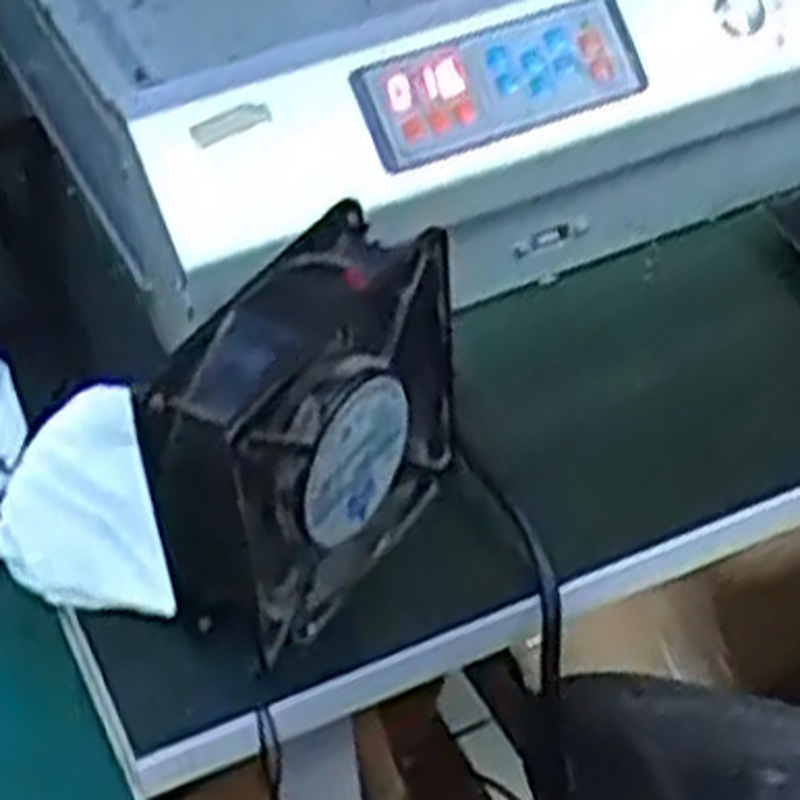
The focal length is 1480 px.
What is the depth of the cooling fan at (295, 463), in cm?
49.1
